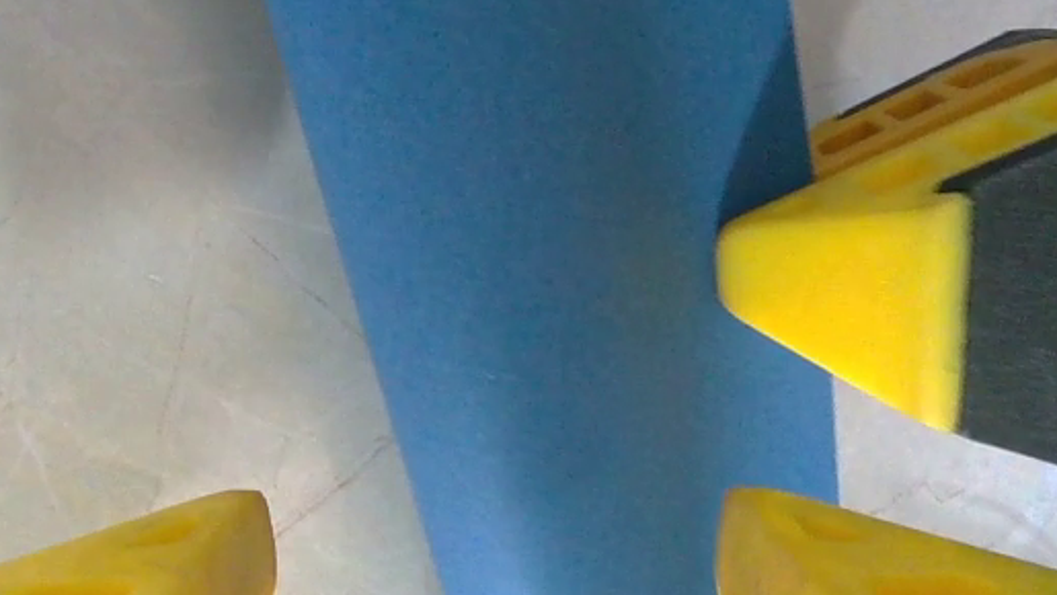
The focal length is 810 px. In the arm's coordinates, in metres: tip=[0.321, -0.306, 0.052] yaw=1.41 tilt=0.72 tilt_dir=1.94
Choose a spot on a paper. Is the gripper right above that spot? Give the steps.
Paper: pixel (540, 206)
Going straight down, the gripper lands at: (363, 450)
Error right in the picture ≈ 0.015 m
Error up in the picture ≈ 0.036 m
Picture right, in the arm's axes = (cos(yaw), sin(yaw)) = (cos(1.41), sin(1.41)) = (0.160, 0.987)
Picture up, in the arm's axes = (-sin(yaw), cos(yaw)) = (-0.987, 0.160)
Move = error right · picture right + error up · picture up = 0.015 · (0.160, 0.987) + 0.036 · (-0.987, 0.160) = (-0.033, 0.021) m
Goal = tip + move = (0.321, -0.306) + (-0.033, 0.021) = (0.288, -0.285) m
Distance to move = √((-0.033)² + 0.021²) = 0.039 m
Lined up (within 0.02 m)? 0.039 ≥ 0.02, so no
